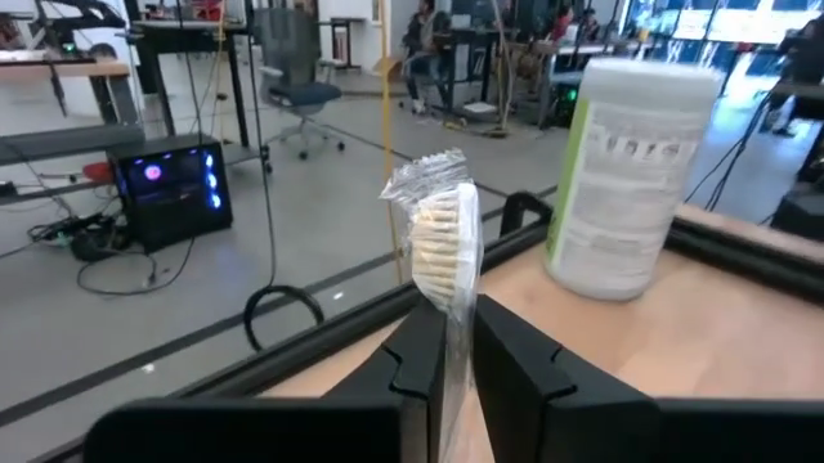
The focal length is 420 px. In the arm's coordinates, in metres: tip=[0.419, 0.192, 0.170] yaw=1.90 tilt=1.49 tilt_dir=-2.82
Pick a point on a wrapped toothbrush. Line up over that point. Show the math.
Wrapped toothbrush: at (442, 251)
Where the gripper would land: (453, 308)
Gap right in the image ≈ -0.004 m
Gap up in the image ≈ 0.000 m
Image right, in the arm's axes = (cos(yaw), sin(yaw)) = (cos(1.90), sin(1.90)) = (-0.323, 0.946)
Image up, in the arm's axes = (-sin(yaw), cos(yaw)) = (-0.946, -0.323)
Move = gap right · image right + gap up · image up = -0.004 · (-0.323, 0.946) + 0.000 · (-0.946, -0.323) = (0.001, -0.004) m
New position = tip + move = (0.419, 0.192) + (0.001, -0.004) = (0.420, 0.188) m
Length of the move = √(0.001² + (-0.004)²) = 0.004 m
Already lined up (within 0.02 m)? 0.004 < 0.02, so yes
